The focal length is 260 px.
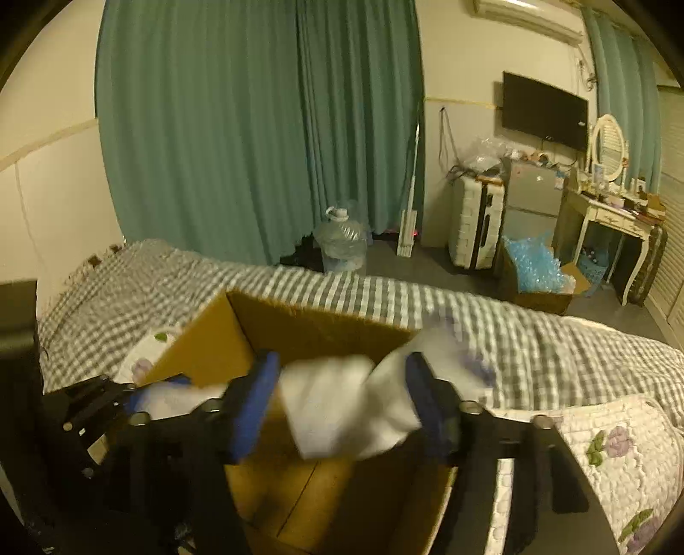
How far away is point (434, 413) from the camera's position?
0.253 feet

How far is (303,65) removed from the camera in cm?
145.7

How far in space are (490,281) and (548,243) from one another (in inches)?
19.32

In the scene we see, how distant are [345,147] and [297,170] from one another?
16.23 inches

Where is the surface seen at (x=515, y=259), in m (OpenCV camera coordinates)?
(0.896, -0.139, 1.135)

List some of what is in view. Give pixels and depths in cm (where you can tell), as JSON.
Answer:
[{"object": "water jug", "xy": [343, 239]}, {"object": "box", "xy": [205, 342], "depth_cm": 21.3}, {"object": "blurred glove", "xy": [350, 409]}, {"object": "white suitcase", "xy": [474, 222], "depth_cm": 139.7}, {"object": "dressing table", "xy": [611, 213]}]

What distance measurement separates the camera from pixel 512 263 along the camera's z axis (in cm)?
116.1

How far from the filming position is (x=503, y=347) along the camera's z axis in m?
0.289

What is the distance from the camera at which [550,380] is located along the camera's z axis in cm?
23.1

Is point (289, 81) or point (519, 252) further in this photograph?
point (289, 81)

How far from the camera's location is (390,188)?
1932 millimetres

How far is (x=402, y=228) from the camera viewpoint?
6.166ft

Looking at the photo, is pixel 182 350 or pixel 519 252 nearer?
pixel 182 350

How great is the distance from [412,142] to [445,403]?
199.8 centimetres

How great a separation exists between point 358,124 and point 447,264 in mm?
1222

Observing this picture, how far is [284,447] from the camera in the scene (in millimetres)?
207

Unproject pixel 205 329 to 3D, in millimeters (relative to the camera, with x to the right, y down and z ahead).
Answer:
(-120, 39, 211)

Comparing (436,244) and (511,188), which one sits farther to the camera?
(436,244)
